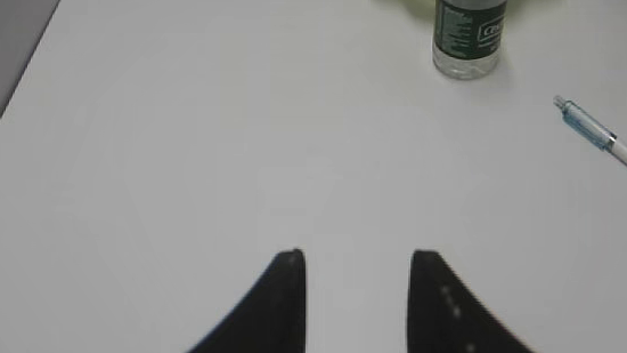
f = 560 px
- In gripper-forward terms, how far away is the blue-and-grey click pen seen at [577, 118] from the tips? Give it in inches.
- About 13.1in.
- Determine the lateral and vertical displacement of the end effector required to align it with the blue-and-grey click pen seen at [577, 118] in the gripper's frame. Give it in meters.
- 0.185m right / 0.073m down.
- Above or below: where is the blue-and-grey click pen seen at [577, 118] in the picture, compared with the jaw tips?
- Above.
